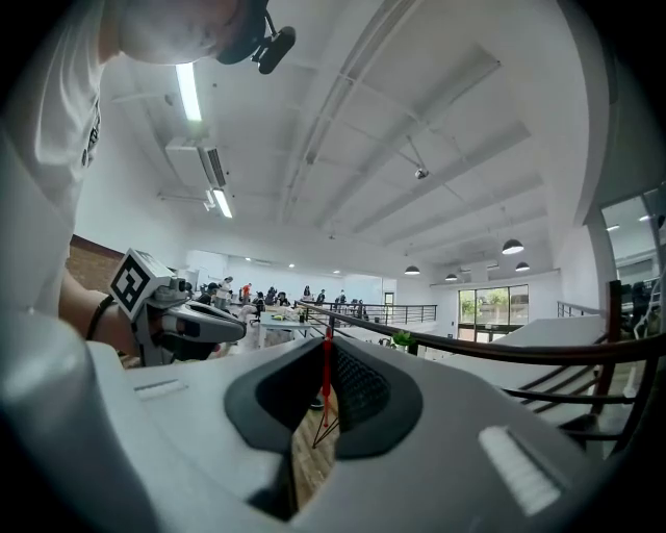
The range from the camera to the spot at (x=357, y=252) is 5.96 m.
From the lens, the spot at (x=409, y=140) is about 1.94 m away.
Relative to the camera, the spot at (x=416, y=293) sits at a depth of 6.39 m.
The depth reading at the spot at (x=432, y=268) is 6.76 m.
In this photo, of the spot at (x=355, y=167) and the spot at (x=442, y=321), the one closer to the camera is the spot at (x=355, y=167).
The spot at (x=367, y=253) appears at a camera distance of 6.06 m.
